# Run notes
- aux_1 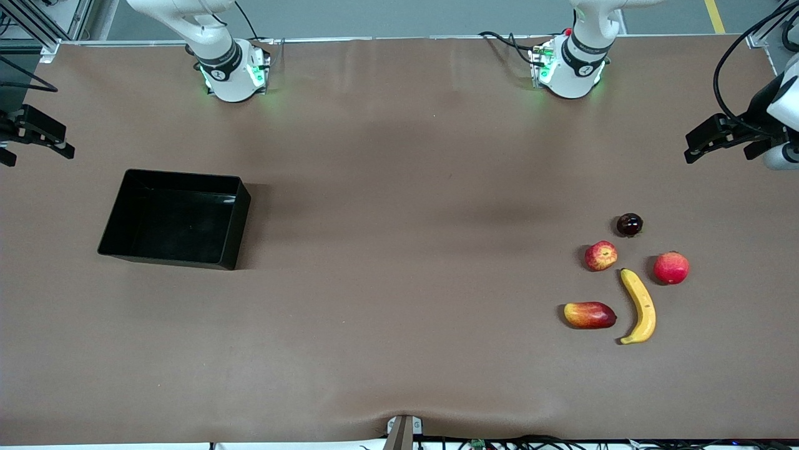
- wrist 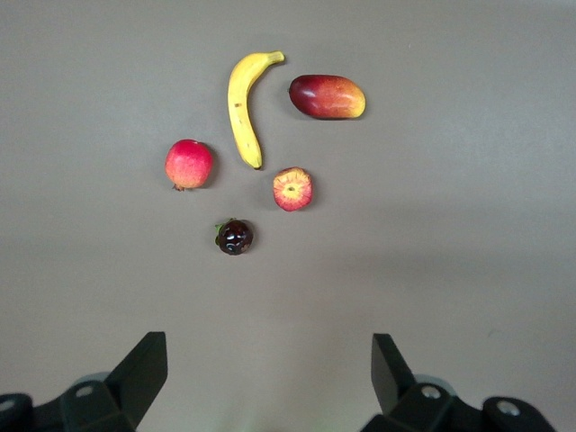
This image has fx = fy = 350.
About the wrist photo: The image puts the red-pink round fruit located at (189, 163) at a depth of 547 millimeters.
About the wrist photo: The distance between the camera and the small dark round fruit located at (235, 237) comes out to 581 millimeters.
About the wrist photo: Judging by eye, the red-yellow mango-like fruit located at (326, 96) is 533 millimeters from the camera.
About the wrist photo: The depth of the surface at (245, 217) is 626 millimeters.
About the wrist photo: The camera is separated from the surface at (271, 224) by 626 millimeters.
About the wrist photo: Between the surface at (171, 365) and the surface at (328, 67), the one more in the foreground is the surface at (328, 67).
